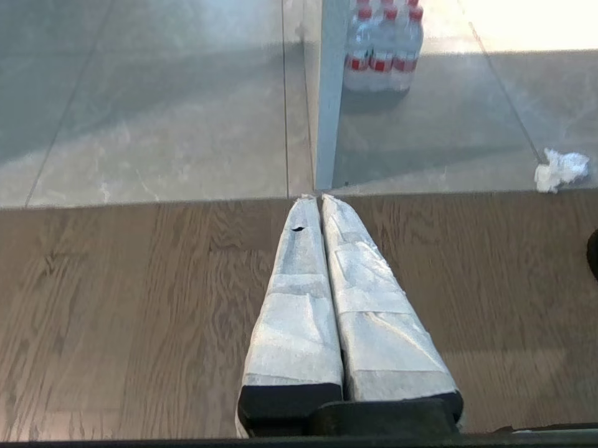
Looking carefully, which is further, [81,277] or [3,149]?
[3,149]

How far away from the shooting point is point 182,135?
1042 millimetres

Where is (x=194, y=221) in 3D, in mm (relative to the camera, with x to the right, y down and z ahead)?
(-233, -4, 886)

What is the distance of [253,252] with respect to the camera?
2.771 feet

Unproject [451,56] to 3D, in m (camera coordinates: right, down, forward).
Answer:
(0.456, -0.503, 1.239)

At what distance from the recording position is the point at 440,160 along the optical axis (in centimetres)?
99.6

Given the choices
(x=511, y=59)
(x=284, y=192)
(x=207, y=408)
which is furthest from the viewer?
(x=511, y=59)

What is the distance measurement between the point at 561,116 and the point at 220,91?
3.005ft

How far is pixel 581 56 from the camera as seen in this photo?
1.241m

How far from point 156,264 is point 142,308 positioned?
9.9cm

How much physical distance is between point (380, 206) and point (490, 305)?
29.8 cm

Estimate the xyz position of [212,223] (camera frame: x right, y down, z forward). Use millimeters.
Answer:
(-192, -1, 885)

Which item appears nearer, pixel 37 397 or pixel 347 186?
pixel 37 397

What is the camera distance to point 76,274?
31.92 inches

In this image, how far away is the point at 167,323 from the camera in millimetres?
753

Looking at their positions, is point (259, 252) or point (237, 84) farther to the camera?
point (237, 84)

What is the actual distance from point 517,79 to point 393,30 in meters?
0.427

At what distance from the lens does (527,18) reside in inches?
53.50

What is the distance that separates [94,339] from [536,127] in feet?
3.736

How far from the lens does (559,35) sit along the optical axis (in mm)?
1306

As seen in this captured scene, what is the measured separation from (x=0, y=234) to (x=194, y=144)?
0.480 meters

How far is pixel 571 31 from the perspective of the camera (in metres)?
1.315

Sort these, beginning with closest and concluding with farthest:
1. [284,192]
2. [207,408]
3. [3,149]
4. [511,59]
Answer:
1. [207,408]
2. [284,192]
3. [3,149]
4. [511,59]
